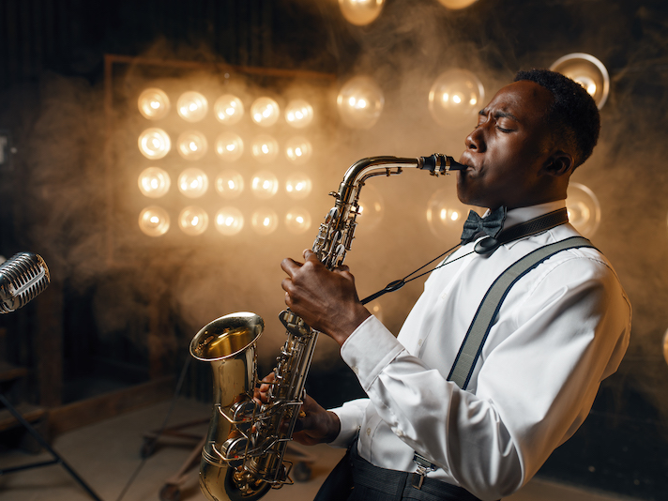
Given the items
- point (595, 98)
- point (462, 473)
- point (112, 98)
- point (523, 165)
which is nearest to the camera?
point (462, 473)

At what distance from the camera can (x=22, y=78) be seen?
4.00 m

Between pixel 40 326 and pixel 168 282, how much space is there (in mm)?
1133

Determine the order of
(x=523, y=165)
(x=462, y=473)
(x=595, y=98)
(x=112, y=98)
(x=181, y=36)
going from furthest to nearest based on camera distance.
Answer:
(x=181, y=36)
(x=112, y=98)
(x=595, y=98)
(x=523, y=165)
(x=462, y=473)

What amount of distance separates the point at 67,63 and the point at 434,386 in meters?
4.33

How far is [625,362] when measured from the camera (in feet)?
10.1

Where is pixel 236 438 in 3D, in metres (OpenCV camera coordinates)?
(-0.30, 0.59, 1.58)

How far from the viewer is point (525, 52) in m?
3.23

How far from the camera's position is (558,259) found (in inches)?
47.7

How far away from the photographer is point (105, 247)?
3.99 m

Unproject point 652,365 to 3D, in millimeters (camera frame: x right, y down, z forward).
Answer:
(1965, 709, 3025)

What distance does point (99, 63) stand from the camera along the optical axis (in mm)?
4340

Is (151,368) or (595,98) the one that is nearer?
(595,98)

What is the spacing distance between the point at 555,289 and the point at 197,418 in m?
3.79

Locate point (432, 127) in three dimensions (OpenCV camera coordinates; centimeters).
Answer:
(70, -89, 357)

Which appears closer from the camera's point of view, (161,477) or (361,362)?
(361,362)

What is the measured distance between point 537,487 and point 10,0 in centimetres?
526

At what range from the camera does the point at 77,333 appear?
15.5ft

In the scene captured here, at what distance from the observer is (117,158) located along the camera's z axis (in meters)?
3.72

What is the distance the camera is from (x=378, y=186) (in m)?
3.72

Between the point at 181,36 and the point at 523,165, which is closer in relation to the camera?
the point at 523,165

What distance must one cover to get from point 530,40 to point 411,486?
2.96m

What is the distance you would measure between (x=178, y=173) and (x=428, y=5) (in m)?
2.13
